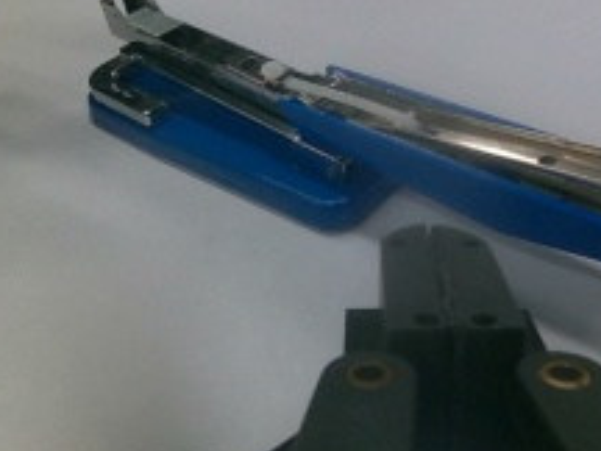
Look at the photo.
### Estimate depth: the point at <221, 162>.
20.4 centimeters

### From where the camera sits, does the point at <232, 421> lie nearer than the point at <488, 391>? Return a boolean.
false

### What depth does the camera see the point at <496, 418> at?
7.3 centimeters

### closest to cam between the point at <173, 73> and the point at <59, 4>?
the point at <173, 73>

### what is distance of the point at <343, 20> to the camera
28.6 centimeters

### How far does the point at <59, 4> sit from the point at <232, 421>?
28.3 centimeters

